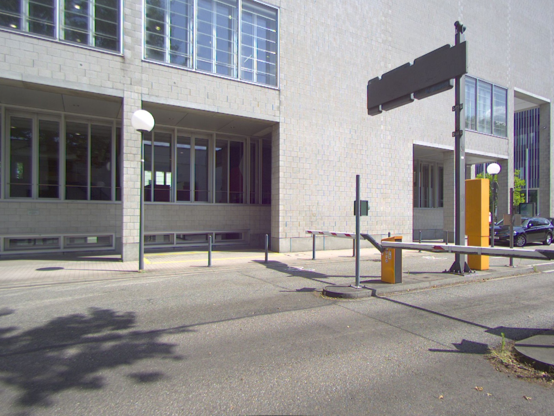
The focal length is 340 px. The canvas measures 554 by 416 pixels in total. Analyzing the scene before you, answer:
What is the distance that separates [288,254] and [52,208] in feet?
26.6

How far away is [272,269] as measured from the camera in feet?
29.7

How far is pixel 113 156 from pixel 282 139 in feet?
20.5

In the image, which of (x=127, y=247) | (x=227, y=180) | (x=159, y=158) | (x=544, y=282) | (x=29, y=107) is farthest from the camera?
(x=159, y=158)

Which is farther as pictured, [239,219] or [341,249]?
[239,219]

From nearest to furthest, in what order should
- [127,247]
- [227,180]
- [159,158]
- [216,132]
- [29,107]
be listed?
1. [127,247]
2. [29,107]
3. [216,132]
4. [227,180]
5. [159,158]

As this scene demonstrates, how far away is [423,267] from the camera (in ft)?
31.3

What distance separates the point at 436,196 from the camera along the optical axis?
22525 mm

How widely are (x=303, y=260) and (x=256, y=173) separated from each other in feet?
20.4

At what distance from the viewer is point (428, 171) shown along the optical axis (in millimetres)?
25832

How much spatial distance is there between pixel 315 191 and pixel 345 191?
1590 mm

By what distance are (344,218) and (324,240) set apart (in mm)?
1364

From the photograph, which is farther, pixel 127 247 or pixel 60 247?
pixel 60 247

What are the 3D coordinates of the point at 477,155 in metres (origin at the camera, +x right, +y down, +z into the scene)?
(12.15, -3.07, 20.62)

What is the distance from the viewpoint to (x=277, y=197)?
12922 mm

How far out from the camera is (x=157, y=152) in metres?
38.0

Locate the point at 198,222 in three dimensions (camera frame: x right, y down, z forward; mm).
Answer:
(-3234, 559, 14016)

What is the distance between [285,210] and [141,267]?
5868mm

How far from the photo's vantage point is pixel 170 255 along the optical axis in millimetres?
11228

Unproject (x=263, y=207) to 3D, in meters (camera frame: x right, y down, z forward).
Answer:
(-0.62, -0.04, 15.53)

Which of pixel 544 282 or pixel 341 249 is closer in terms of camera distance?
pixel 544 282

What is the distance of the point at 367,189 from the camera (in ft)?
49.9

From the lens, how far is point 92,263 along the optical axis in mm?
9448
